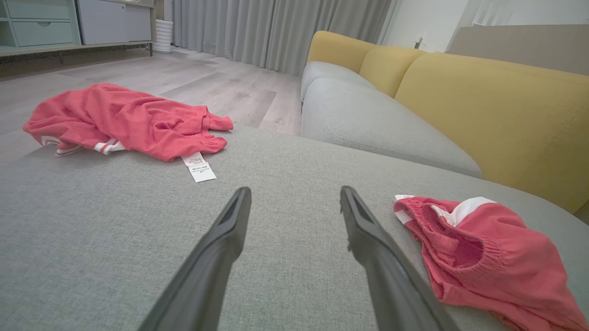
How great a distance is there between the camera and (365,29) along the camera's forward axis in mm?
3248

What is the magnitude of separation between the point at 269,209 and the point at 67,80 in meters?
1.988

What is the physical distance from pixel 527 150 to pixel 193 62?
10.056 feet

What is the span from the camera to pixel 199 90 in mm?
1817

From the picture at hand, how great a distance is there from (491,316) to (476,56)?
1706mm

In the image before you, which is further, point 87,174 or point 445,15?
point 445,15

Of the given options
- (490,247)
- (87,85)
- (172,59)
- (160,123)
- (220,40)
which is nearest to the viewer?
(490,247)

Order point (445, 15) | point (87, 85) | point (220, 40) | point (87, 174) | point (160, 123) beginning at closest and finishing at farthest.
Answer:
point (87, 174), point (160, 123), point (87, 85), point (445, 15), point (220, 40)

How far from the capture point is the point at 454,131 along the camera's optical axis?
937mm

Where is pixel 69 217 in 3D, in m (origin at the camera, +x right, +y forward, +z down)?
(-0.209, 0.198, 0.039)

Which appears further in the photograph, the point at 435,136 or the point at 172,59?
the point at 172,59

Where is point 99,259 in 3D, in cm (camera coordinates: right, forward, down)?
(-15.9, 17.5, 6.8)

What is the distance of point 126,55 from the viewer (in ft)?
7.436

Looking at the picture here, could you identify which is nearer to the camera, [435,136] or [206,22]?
[435,136]

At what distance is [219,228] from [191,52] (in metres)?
3.998

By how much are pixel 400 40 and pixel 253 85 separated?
5.739ft

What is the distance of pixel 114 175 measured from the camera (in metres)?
0.252

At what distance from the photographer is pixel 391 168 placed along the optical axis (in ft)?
1.392

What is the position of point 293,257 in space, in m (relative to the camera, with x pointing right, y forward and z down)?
(-0.001, 0.213, 0.078)

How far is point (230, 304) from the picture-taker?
0.562ft

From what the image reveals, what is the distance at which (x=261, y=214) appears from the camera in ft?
0.811

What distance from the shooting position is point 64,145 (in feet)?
0.850

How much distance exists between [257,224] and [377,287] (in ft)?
0.586
